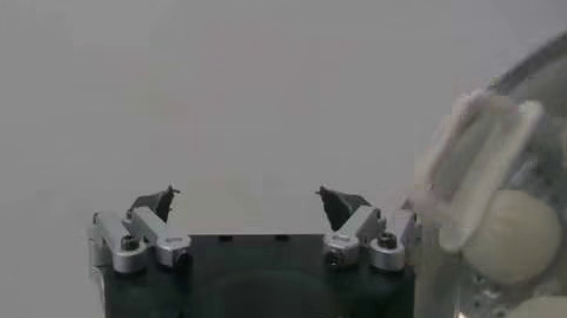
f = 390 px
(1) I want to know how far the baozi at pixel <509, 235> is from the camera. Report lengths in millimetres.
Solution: 294 mm
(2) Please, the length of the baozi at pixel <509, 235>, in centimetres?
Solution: 7.5 cm
